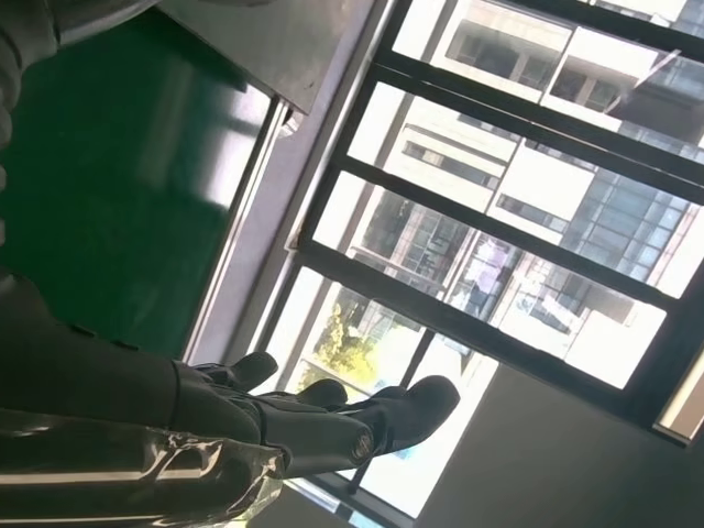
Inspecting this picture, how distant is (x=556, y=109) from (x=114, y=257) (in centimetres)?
231.2

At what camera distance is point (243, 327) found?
7.866ft

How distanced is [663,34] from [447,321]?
1609mm

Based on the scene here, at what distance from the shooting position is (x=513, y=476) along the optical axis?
90.80 inches

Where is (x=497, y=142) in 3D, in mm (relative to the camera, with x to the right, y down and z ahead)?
(714, -599, 2374)

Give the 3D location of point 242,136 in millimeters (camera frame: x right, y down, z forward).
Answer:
(-152, -175, 648)

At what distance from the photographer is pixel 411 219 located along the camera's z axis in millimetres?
2470

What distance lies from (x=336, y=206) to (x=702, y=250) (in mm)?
1684

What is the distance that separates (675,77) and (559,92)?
1.540 feet

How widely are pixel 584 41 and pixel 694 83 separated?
0.500 meters

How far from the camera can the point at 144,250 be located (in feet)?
1.776

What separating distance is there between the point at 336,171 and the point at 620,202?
1368 mm

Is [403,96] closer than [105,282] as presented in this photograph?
No

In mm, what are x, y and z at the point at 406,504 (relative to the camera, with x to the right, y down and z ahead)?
(289, 1289, 2526)

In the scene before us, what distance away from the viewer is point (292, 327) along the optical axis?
2643mm

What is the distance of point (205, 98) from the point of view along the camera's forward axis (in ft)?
1.743

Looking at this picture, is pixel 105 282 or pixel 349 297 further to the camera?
pixel 349 297

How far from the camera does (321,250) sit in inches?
100.32

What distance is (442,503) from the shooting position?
237.9 cm

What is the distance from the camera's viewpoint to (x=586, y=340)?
225.3cm
